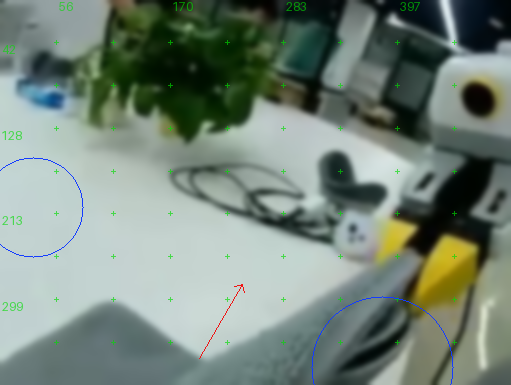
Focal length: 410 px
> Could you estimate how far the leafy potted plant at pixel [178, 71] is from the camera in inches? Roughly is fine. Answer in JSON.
{"answer_in": 28}
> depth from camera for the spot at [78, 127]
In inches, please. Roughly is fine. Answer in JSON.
{"answer_in": 32}
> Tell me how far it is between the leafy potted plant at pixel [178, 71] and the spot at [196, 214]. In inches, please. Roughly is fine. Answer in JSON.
{"answer_in": 10}
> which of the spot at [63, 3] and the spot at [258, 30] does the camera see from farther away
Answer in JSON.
{"answer": "spot at [63, 3]"}
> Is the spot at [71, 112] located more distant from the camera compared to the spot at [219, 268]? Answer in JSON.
{"answer": true}
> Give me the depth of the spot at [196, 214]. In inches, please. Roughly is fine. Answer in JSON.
{"answer_in": 25}
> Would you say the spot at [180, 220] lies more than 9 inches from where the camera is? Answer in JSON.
{"answer": true}
